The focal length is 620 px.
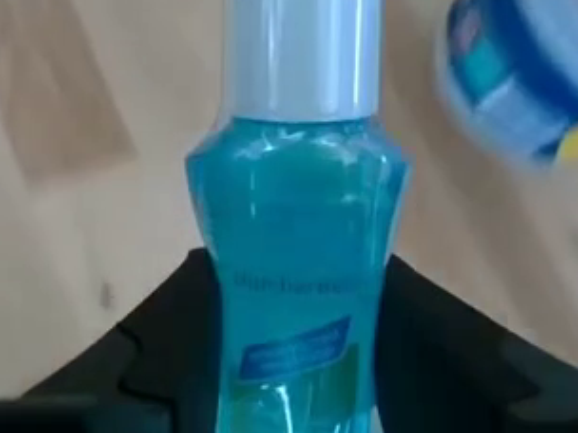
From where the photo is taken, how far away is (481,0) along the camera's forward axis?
0.927 feet

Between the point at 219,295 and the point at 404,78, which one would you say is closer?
the point at 219,295

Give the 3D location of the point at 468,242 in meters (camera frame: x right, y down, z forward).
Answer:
(0.084, 0.012, 0.301)

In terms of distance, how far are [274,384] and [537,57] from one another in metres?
0.217

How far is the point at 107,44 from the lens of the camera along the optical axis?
261 millimetres

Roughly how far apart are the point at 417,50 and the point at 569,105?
8.5 cm

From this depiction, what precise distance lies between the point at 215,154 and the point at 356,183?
21 millimetres

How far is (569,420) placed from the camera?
0.054 m

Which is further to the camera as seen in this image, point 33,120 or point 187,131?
point 187,131

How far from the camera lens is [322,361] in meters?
0.093

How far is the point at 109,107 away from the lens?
0.254m

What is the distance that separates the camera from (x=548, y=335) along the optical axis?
0.994 feet

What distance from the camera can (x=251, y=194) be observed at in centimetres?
8.7

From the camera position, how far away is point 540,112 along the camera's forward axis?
277 mm

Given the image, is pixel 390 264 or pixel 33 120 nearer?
pixel 390 264

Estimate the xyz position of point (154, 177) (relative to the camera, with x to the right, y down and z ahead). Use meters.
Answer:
(-0.056, -0.016, 0.254)

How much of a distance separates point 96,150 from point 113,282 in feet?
0.179

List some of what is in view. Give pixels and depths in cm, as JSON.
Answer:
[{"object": "white cap", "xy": [305, 33], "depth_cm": 8.5}, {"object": "teal mouthwash bottle", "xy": [284, 310], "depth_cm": 9.1}]
